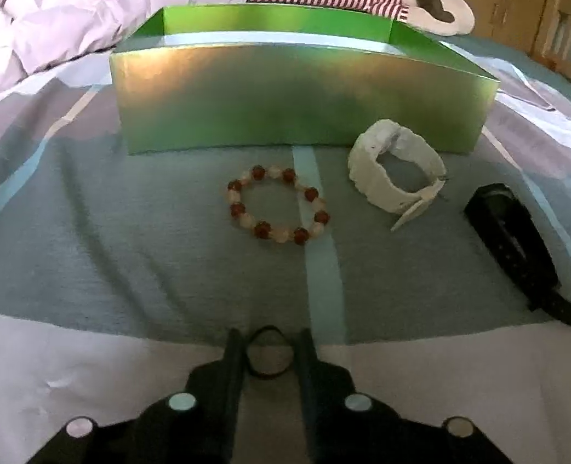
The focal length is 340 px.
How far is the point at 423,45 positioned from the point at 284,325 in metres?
0.32

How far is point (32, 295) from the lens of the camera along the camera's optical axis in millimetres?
123

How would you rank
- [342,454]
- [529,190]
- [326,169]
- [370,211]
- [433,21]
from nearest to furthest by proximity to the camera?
[342,454] < [370,211] < [326,169] < [529,190] < [433,21]

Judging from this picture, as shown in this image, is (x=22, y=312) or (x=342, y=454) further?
(x=22, y=312)

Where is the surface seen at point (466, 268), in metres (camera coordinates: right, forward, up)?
(0.099, 0.164, -0.019)

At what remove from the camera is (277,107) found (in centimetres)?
20.1

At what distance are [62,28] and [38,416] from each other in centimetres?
47.0

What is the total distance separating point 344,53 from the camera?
0.591 feet

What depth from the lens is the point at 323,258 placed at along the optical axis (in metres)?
0.16

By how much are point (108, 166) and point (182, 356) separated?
0.14 meters

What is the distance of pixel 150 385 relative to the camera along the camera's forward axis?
107 millimetres

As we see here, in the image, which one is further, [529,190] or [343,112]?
[529,190]

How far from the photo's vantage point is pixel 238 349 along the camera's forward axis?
10.3 cm

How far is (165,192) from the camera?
18.1 centimetres

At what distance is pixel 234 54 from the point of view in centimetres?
17.1

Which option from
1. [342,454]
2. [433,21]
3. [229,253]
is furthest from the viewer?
[433,21]

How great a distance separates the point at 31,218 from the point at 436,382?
0.22 meters

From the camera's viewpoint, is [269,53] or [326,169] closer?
[269,53]

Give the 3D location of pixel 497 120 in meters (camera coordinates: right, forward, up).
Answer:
(0.236, 0.306, 0.126)

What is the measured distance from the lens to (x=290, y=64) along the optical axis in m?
0.18

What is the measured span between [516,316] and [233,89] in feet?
0.67

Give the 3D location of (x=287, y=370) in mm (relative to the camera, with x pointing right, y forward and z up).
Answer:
(1, 120, -52)

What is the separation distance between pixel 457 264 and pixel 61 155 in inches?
10.51
